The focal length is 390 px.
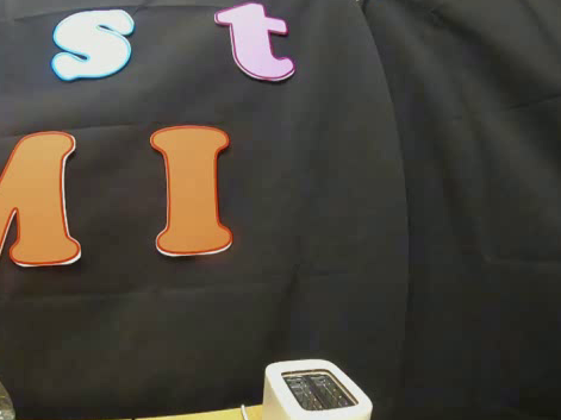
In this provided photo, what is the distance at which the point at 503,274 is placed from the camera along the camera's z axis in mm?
735

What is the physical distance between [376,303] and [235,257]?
38.3 centimetres

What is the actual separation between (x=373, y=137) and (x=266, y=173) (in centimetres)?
32.1

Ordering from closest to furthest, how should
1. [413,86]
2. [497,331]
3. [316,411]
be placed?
1. [316,411]
2. [497,331]
3. [413,86]

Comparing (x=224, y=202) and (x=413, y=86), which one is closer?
(x=224, y=202)

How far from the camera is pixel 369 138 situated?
94.7 cm

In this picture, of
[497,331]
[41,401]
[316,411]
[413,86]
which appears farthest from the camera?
[413,86]

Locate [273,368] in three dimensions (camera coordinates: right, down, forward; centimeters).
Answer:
(-0.1, 27.4, 54.3)

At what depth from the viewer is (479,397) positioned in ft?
2.291

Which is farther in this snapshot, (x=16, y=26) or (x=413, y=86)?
(x=413, y=86)

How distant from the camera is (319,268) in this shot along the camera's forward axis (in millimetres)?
857

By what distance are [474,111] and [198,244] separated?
2.477ft

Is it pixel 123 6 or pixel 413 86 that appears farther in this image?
pixel 413 86

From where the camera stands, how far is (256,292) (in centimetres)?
80.0

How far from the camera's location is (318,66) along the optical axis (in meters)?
0.933

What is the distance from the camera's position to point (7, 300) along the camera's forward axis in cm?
60.9

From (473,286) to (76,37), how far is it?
1.109m

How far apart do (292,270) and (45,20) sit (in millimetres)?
912

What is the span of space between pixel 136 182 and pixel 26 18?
1.948ft

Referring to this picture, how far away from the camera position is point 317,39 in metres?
0.950

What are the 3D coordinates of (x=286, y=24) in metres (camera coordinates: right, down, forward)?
(0.053, -0.572, 0.925)

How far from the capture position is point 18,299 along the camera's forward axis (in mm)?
619

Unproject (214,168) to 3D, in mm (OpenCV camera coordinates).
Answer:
(-135, -102, 799)
